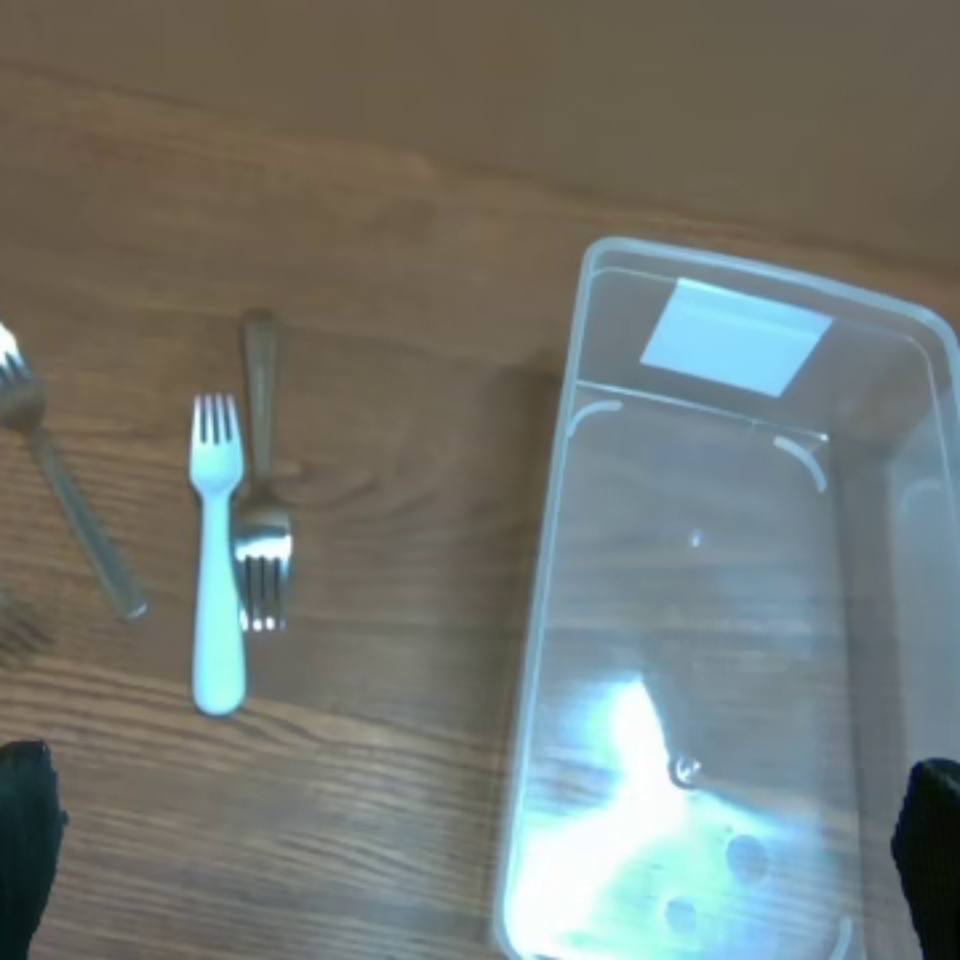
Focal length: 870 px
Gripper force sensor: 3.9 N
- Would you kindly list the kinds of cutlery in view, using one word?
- Forks
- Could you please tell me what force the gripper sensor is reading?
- It reads 3.9 N.
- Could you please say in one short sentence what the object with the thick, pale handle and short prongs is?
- It is a fork.
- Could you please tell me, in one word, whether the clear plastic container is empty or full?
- Empty
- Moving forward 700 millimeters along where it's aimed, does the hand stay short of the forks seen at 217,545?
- No.
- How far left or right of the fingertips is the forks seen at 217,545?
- Left by 123 millimeters.
